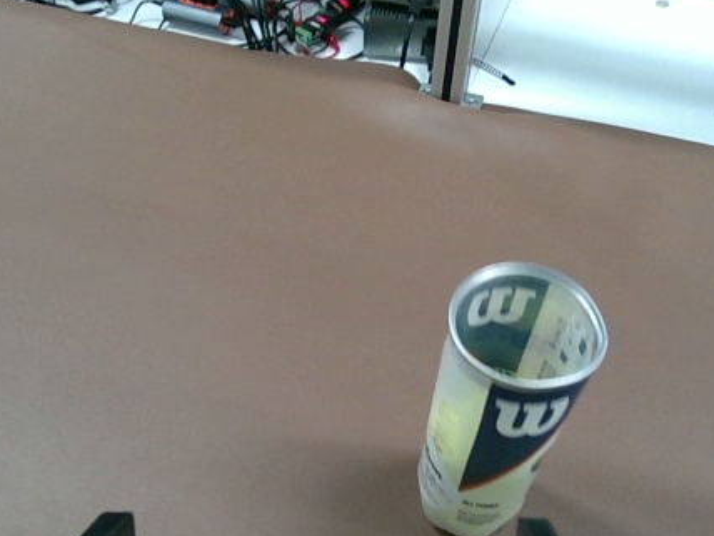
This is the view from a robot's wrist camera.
### How far back from the lens is the can at column 511, row 403? Roughly is fine.
12 inches

### What is the depth value of the spot at column 149, row 363? Roughly is fine.
21 inches

### what is distance of the spot at column 24, row 488 to the camera
Roughly is fine.
18 inches

### For this image, is the spot at column 14, row 314 less than 9.2 inches away from the camera?
No

